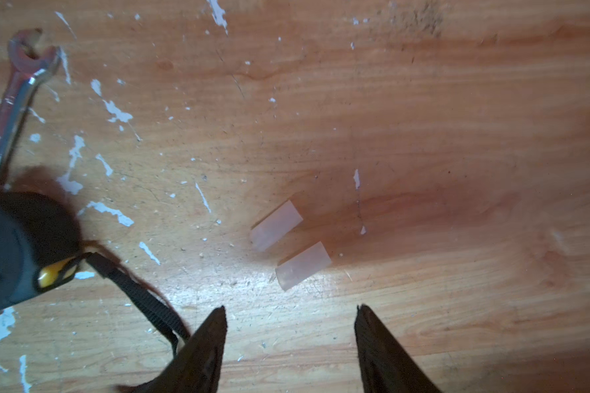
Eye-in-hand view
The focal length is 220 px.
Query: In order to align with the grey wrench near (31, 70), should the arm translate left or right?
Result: I'm going with left.
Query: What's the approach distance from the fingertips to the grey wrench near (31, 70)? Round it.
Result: Around 0.10 m to go.
